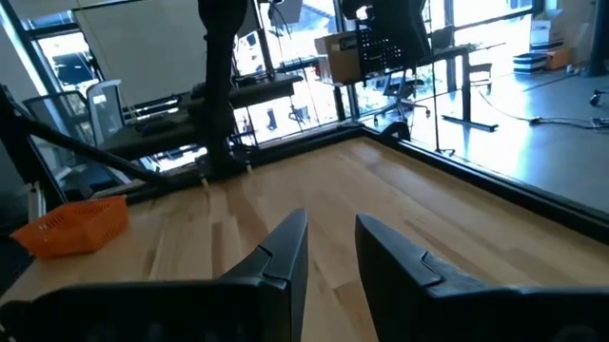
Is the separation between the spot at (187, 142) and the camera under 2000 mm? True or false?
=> true
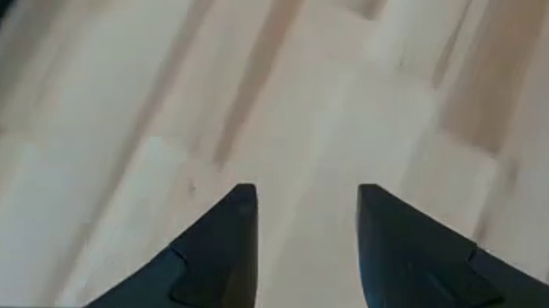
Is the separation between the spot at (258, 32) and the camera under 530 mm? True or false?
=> true
